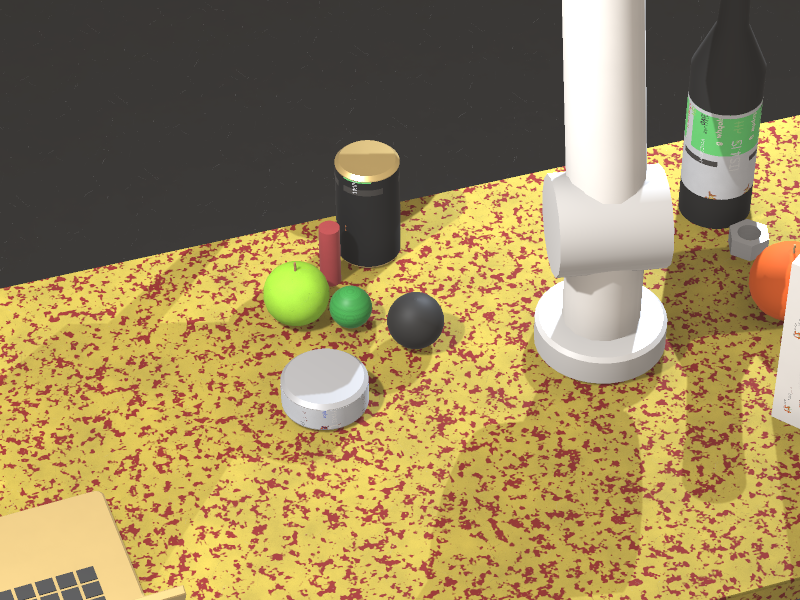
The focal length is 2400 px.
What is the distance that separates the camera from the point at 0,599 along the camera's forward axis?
213.0 centimetres

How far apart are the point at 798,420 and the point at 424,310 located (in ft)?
1.235

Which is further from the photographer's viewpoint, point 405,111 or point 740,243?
point 405,111

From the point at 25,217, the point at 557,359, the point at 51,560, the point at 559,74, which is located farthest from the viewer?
the point at 559,74

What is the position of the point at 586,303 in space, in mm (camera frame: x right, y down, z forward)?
(180, 3, 2315)

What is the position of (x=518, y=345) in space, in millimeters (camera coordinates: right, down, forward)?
(118, 45, 2388)

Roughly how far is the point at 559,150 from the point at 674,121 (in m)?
0.218

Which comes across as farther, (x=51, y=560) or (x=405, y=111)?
(x=405, y=111)

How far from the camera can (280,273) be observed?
238.2 cm

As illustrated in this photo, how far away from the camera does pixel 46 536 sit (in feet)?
7.176

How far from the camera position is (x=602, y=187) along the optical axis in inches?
87.94

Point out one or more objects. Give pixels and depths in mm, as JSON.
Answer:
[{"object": "can", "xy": [324, 389], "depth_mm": 2294}, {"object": "ball", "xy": [415, 320], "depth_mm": 2346}]

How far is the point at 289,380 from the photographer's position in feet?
7.557

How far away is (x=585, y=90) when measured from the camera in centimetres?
220.2

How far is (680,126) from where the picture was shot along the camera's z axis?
163.59 inches

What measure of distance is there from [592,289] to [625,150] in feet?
0.496

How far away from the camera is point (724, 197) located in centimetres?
249.0

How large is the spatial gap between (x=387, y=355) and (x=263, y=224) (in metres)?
1.615
